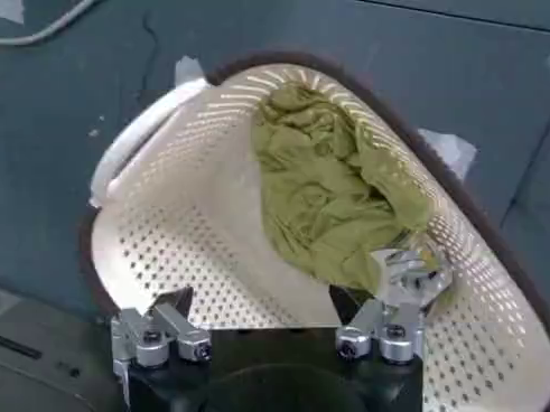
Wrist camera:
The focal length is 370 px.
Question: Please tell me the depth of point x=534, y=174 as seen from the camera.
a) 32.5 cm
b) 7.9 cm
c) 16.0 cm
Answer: a

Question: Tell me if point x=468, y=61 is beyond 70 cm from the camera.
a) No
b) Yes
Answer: a

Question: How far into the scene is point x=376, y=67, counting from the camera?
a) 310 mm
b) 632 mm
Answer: a

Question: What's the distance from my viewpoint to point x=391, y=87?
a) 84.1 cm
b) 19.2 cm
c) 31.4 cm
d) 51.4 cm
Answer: c

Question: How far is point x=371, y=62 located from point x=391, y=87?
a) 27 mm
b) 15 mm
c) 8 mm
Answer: a

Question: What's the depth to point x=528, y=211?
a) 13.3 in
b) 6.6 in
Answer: a

